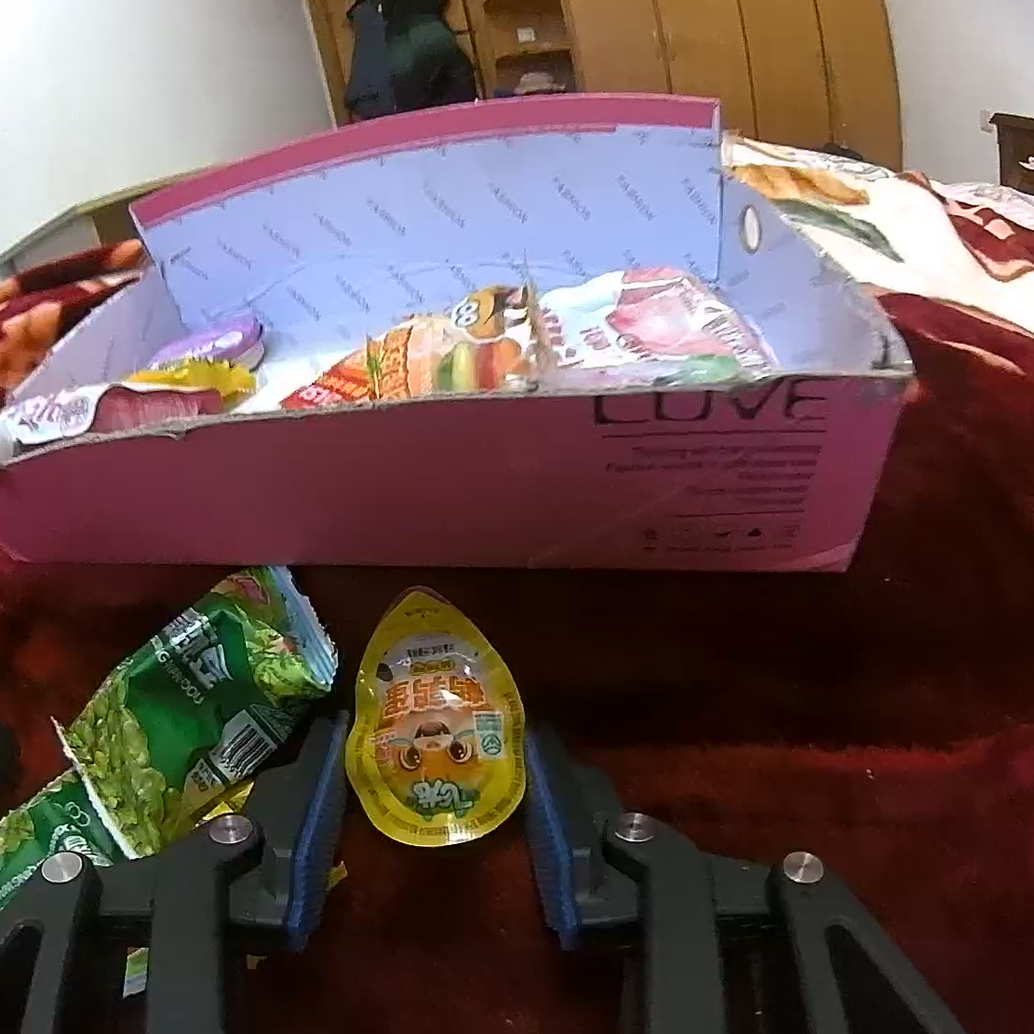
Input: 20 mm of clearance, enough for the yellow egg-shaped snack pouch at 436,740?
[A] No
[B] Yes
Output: [A] No
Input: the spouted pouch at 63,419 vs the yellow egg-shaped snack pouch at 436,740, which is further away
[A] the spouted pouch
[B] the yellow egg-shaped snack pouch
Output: [A] the spouted pouch
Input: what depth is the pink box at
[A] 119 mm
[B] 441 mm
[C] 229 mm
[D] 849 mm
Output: [A] 119 mm
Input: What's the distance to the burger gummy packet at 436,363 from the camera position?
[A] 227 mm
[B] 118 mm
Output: [B] 118 mm
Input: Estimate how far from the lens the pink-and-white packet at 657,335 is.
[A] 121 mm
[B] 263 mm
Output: [A] 121 mm
